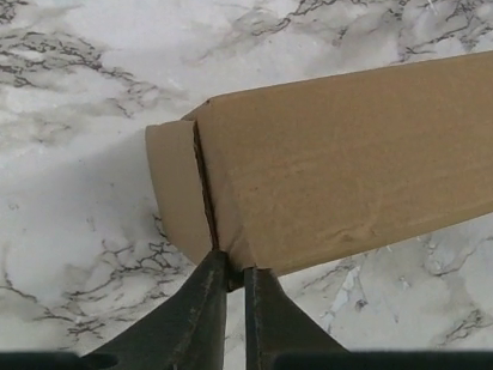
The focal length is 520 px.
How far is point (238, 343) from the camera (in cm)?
8.2
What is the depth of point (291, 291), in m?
0.260
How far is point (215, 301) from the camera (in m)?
0.103
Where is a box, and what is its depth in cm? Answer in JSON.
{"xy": [310, 171], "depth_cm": 14.4}
